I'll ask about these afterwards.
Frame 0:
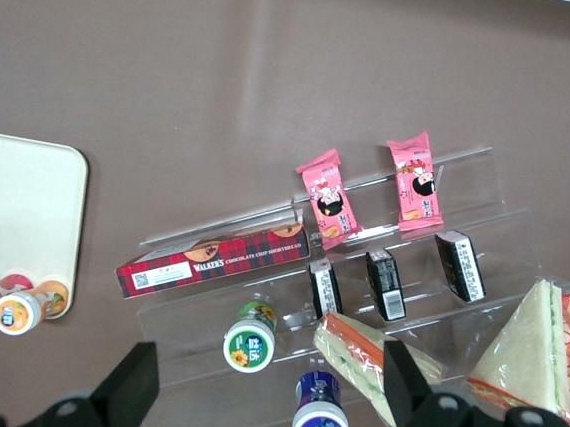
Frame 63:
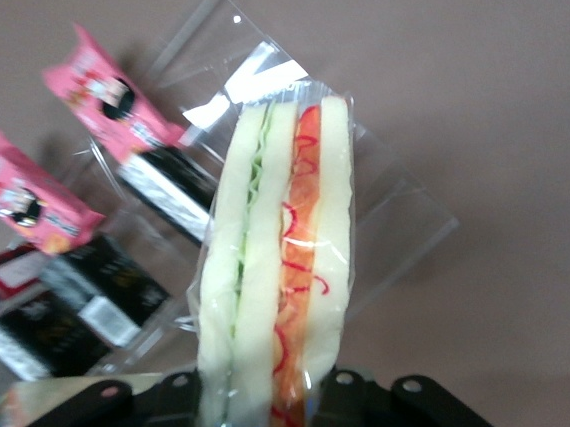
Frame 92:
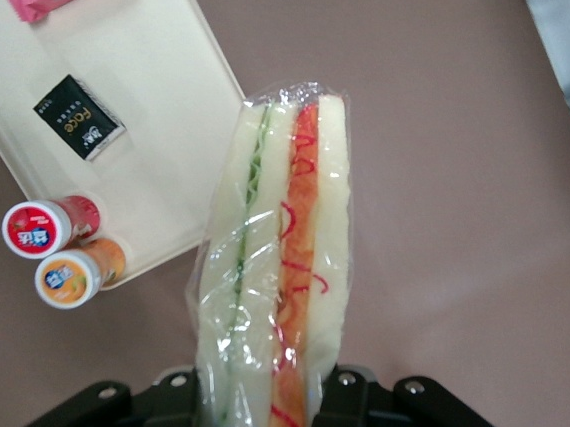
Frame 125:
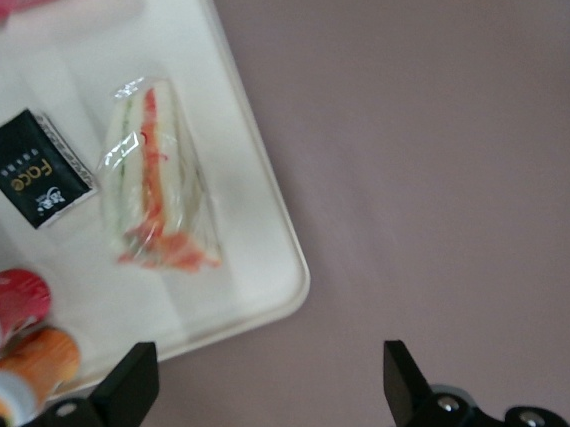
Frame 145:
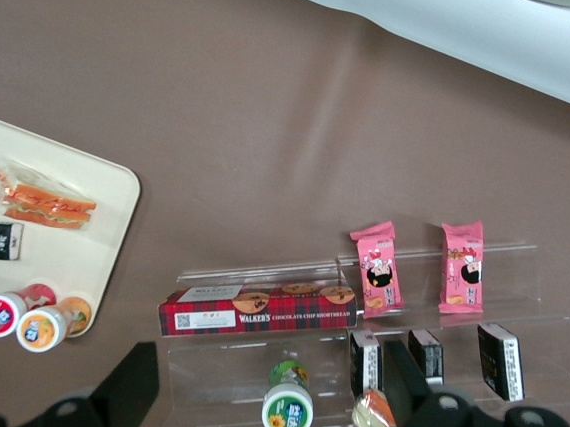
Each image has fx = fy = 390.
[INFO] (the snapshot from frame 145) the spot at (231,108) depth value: 573 mm
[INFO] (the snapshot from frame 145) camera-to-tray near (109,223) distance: 580 mm
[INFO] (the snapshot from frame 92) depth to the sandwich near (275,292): 117 mm
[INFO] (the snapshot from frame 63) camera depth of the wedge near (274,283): 117 mm
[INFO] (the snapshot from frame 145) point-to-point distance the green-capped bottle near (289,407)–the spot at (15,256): 456 mm
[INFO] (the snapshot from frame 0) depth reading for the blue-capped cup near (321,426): 358 mm
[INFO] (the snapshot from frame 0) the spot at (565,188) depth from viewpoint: 546 mm
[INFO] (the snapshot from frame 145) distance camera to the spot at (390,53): 565 mm
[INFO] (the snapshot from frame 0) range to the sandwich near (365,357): 378 mm
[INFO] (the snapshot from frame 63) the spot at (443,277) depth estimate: 360 mm
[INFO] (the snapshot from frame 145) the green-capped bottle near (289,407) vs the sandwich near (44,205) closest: the green-capped bottle
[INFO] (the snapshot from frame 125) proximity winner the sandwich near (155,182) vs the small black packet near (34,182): the sandwich
